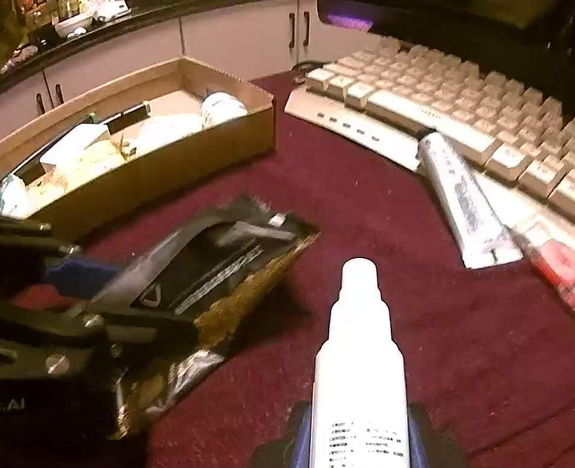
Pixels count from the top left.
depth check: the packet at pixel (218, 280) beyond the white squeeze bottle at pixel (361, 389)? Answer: yes
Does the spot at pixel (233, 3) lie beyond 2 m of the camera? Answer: no
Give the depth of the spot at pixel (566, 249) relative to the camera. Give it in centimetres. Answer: Maybe 17.0 cm.
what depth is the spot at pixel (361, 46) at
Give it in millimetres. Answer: Depth: 1295 mm.
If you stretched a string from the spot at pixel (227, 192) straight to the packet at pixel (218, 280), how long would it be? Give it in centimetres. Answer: ~10.3 cm
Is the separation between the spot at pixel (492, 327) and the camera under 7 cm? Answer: no
